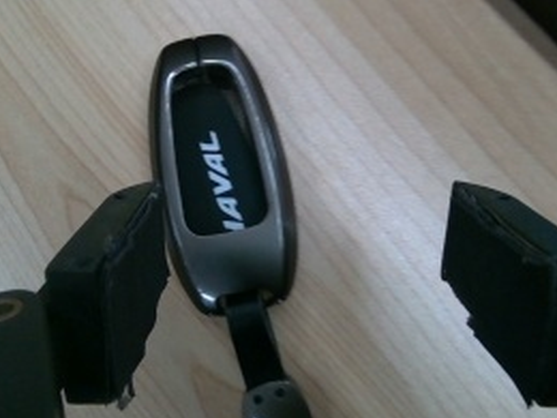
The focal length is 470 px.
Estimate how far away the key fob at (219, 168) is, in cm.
15.1
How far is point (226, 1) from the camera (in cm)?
16.8
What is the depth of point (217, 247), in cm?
13.9
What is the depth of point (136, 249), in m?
0.077
